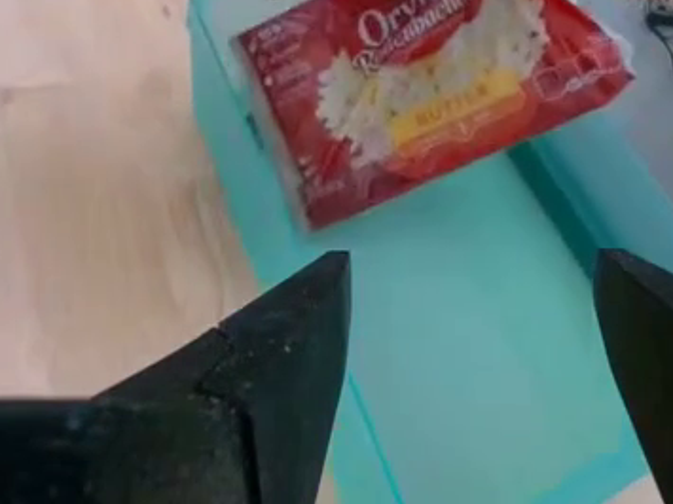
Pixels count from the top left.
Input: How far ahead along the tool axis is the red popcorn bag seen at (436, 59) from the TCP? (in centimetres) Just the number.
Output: 18.2
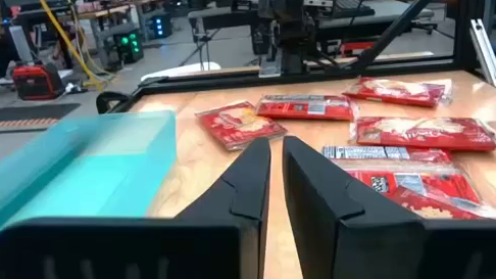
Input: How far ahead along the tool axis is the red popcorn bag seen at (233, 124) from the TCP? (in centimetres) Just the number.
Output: 40.6
